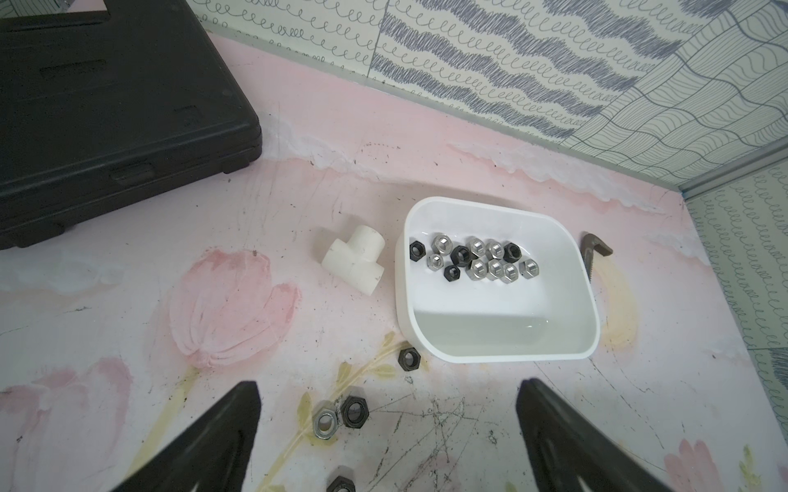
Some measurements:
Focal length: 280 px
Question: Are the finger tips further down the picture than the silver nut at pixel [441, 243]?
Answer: Yes.

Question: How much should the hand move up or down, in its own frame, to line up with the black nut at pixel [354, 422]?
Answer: It's 17.0 centimetres down in the gripper's frame.

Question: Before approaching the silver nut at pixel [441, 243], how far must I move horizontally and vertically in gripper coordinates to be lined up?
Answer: It's 6.8 centimetres right and 8.0 centimetres down.

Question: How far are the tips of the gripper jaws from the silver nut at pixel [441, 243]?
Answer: The gap is 28.3 centimetres.

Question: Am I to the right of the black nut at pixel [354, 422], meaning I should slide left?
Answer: Yes

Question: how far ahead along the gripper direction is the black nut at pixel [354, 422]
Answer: Around 9.5 centimetres forward.

